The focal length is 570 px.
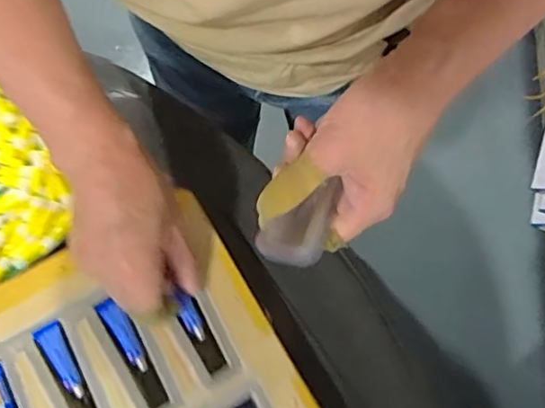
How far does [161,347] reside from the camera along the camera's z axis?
0.429 metres

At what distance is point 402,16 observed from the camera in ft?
1.305

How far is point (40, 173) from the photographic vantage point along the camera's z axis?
49.5cm

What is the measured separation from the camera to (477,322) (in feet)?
4.158

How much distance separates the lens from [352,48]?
0.410 metres

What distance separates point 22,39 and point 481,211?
1187 millimetres

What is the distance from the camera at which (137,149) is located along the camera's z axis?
392 millimetres

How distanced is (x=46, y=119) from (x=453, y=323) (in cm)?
110.3

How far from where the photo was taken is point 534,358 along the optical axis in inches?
47.24

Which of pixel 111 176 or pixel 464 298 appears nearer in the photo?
pixel 111 176

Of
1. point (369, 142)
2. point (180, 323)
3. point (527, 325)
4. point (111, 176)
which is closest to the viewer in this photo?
point (369, 142)

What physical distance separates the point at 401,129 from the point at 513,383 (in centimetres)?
105.0

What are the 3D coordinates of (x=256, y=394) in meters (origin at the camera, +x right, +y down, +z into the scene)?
(-0.012, 0.142, 0.430)

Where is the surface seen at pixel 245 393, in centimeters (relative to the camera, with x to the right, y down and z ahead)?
(-2.0, 14.0, 42.8)

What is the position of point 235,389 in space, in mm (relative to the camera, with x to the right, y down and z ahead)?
(-28, 137, 428)

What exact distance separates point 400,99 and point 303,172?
0.222ft

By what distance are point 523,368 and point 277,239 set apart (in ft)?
3.419

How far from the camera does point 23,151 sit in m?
0.500

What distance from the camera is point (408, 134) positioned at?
1.062ft

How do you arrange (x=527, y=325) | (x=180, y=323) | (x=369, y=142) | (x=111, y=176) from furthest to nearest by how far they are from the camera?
1. (x=527, y=325)
2. (x=180, y=323)
3. (x=111, y=176)
4. (x=369, y=142)

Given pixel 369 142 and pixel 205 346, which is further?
pixel 205 346

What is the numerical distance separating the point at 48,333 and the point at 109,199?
0.126 m
